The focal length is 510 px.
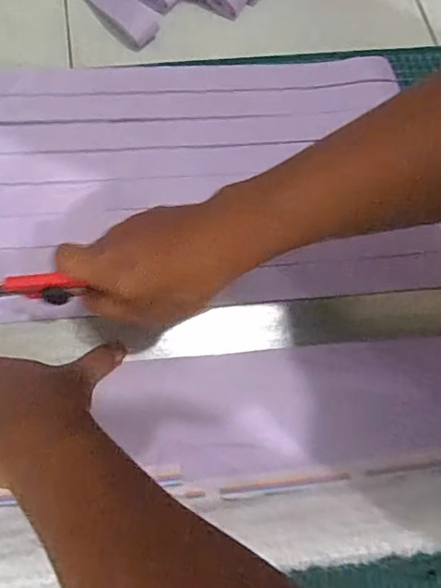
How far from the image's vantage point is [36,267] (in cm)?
41.9

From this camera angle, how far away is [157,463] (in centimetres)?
40.9

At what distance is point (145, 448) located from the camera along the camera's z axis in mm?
408

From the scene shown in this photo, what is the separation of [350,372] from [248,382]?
0.273 ft

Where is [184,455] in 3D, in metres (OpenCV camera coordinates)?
(-0.033, 0.112, 0.415)

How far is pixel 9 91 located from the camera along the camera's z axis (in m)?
0.435

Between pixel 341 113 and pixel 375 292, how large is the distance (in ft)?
0.569

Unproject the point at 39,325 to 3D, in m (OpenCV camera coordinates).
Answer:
(-0.151, 0.023, 0.411)

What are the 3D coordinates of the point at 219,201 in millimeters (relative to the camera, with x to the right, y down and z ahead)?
(-4, -62, 331)

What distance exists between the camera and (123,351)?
0.417 m

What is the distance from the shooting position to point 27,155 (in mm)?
429

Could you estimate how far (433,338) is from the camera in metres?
0.499

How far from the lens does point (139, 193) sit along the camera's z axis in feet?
1.476

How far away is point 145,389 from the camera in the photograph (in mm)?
421
